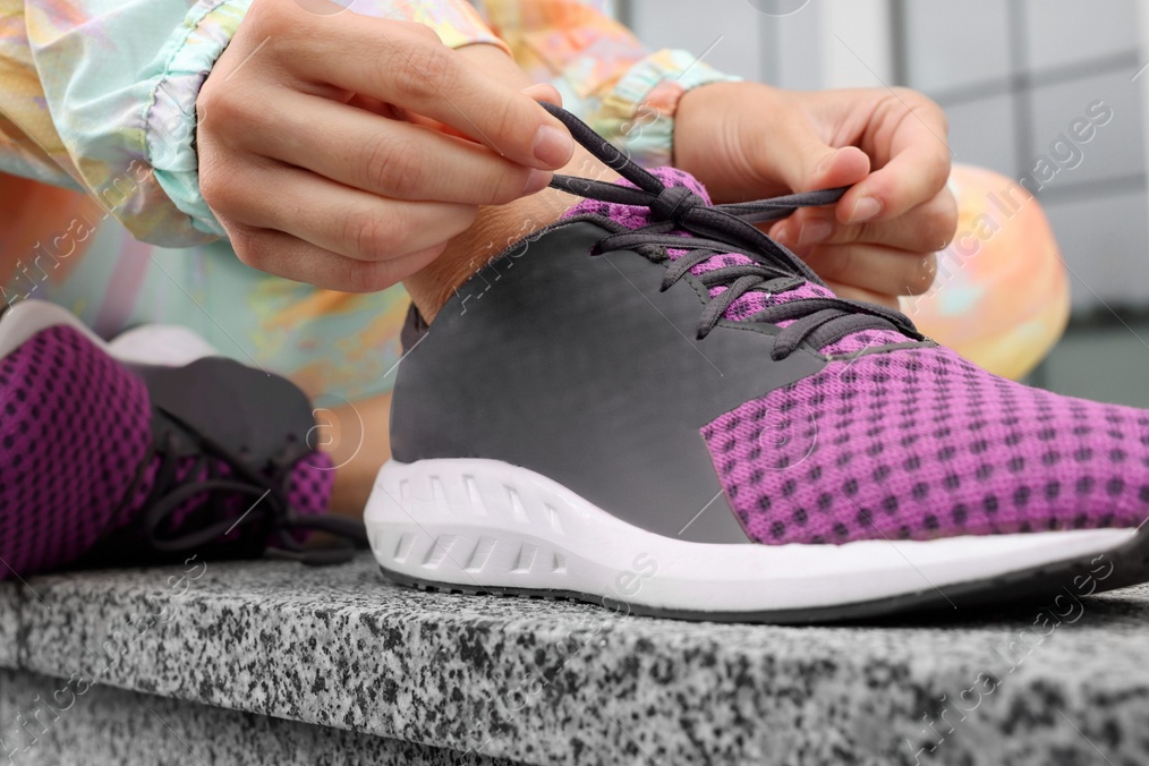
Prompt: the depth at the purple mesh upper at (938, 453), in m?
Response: Roughly 0.431 m from the viewpoint.

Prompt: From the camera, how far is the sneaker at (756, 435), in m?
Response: About 0.477 m.

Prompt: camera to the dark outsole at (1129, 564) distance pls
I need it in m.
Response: It's about 0.412 m away.

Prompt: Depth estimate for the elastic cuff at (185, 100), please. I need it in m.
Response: I'd estimate 0.501 m.

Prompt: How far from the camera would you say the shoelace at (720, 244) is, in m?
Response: Looks like 0.553 m.

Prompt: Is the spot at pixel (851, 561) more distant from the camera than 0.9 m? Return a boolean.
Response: False

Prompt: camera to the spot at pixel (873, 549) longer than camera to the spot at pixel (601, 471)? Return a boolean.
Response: False

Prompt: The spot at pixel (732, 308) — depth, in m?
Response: Roughly 0.514 m from the viewpoint.

